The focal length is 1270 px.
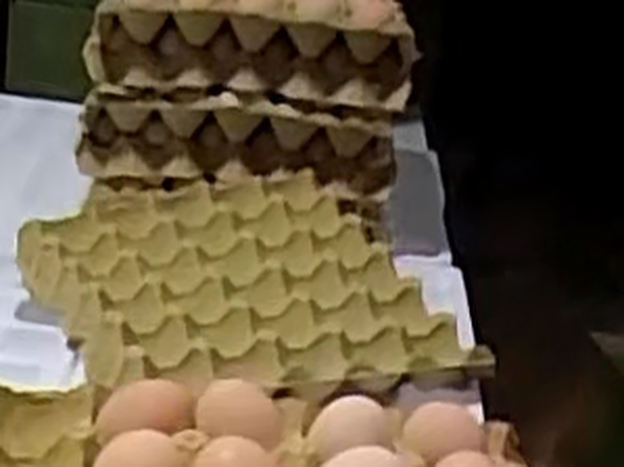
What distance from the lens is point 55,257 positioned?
1058 mm

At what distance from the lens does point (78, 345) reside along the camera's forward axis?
3.171 feet

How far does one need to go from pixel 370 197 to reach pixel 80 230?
13.28 inches

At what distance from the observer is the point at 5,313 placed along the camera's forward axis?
3.350ft

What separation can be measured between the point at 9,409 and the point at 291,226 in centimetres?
54.6

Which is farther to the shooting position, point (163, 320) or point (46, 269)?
point (46, 269)

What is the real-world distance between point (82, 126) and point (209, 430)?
0.692 m

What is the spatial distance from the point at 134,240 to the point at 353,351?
0.235 meters

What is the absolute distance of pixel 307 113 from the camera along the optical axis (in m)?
1.266

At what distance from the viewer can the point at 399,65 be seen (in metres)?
1.288

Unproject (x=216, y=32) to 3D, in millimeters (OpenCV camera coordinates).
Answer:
(-93, -194, 1223)

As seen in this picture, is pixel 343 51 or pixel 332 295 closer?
pixel 332 295

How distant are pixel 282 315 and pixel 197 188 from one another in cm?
27.9

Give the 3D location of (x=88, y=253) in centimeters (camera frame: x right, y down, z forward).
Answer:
(-18.7, 1.7, 105.7)

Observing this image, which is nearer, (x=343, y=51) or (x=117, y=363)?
(x=117, y=363)

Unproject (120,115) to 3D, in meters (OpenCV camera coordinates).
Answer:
(-0.187, -0.115, 1.233)

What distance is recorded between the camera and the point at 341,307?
1.014 meters

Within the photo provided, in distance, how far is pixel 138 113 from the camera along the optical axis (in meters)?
1.236

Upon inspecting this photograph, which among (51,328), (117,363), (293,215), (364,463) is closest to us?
(364,463)

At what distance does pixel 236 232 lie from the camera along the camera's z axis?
1.123 metres

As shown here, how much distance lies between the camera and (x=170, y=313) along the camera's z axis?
0.952 meters

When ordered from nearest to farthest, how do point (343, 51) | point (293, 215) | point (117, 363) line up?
point (117, 363) → point (293, 215) → point (343, 51)

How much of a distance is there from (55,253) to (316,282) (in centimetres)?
22.0
